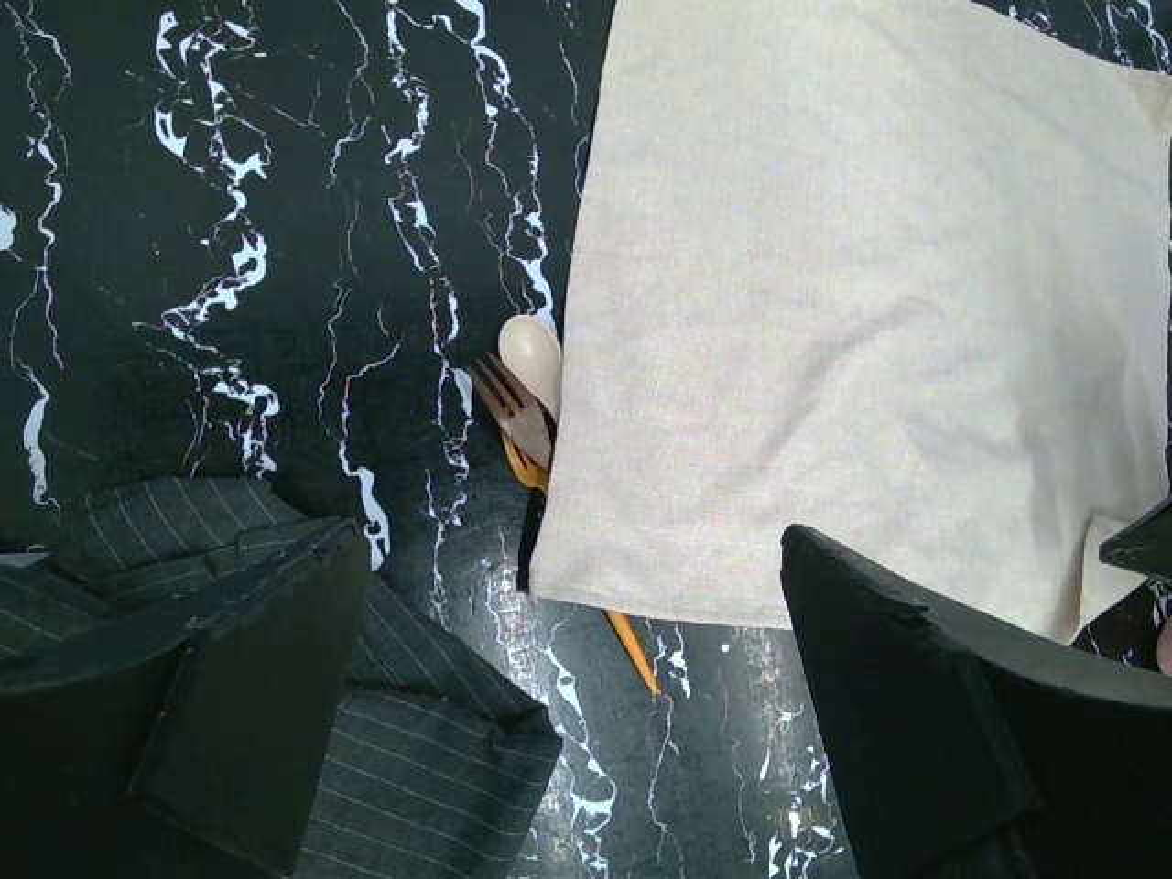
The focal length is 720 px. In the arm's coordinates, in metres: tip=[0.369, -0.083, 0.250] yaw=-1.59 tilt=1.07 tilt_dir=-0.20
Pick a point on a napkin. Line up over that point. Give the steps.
Napkin: pixel (868, 293)
Spot straight below the gripper: (439, 557)
Gap right in the picture ~ 0.277 m
Gap up in the picture ~ 0.180 m
Picture right, in the arm's axes = (cos(yaw), sin(yaw)) = (cos(-1.59), sin(-1.59)) = (-0.019, -1.000)
Picture up, in the arm's axes = (-sin(yaw), cos(yaw)) = (1.000, -0.019)
Move = gap right * picture right + gap up * picture up = 0.277 * (-0.019, -1.000) + 0.180 * (1.000, -0.019) = (0.175, -0.280) m
New position = tip + move = (0.369, -0.083) + (0.175, -0.280) = (0.544, -0.363) m
Length of the move = sqrt(0.175**2 + (-0.280)**2) = 0.330 m
Lined up to begin with (within 0.02 m)? 0.330 >= 0.02, so no
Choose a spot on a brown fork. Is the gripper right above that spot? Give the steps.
Brown fork: pixel (510, 403)
Spot straight below the gripper: (439, 557)
Gap right in the picture ~ 0.031 m
Gap up in the picture ~ 0.081 m
Picture right, in the arm's axes = (cos(yaw), sin(yaw)) = (cos(-1.59), sin(-1.59)) = (-0.019, -1.000)
Picture up, in the arm's axes = (-sin(yaw), cos(yaw)) = (1.000, -0.019)
Move = gap right * picture right + gap up * picture up = 0.031 * (-0.019, -1.000) + 0.081 * (1.000, -0.019) = (0.080, -0.033) m
New position = tip + move = (0.369, -0.083) + (0.080, -0.033) = (0.449, -0.116) m
Length of the move = sqrt(0.080**2 + (-0.033)**2) = 0.087 m
Lined up (within 0.02 m)? 0.087 >= 0.02, so no
